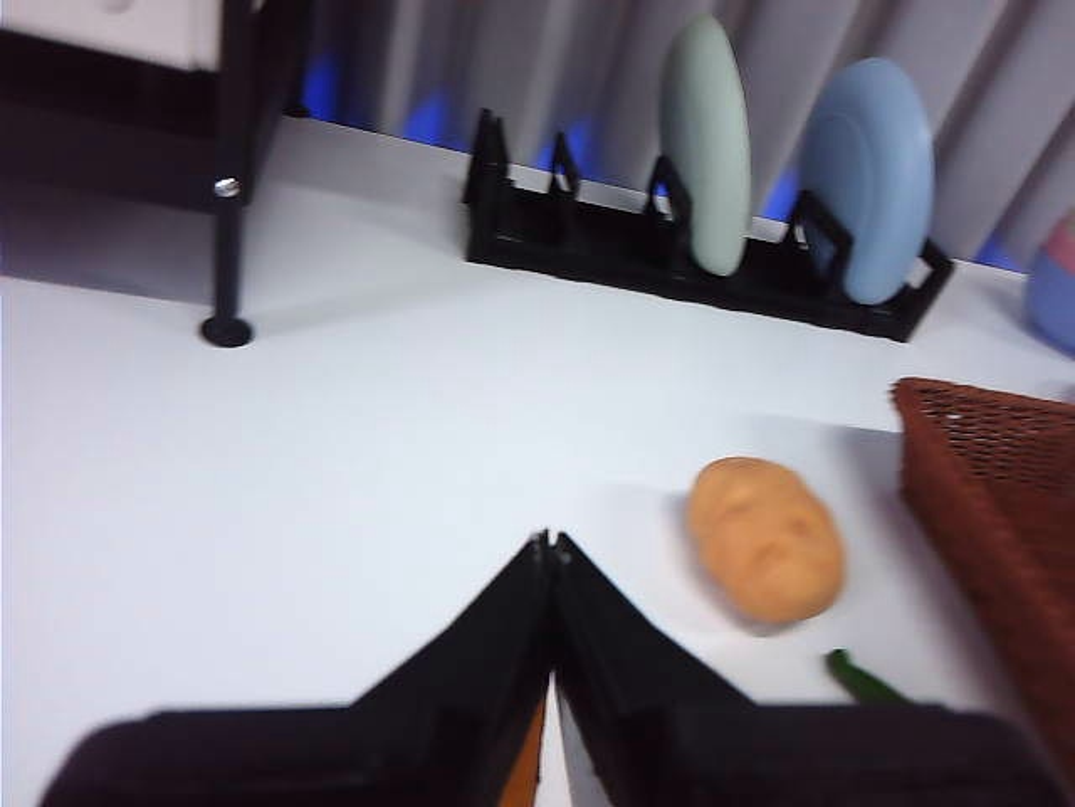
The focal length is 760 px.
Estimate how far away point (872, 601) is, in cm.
40.8
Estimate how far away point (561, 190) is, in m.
0.627
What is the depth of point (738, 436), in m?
0.496
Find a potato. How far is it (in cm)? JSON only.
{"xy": [766, 538], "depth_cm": 34.1}
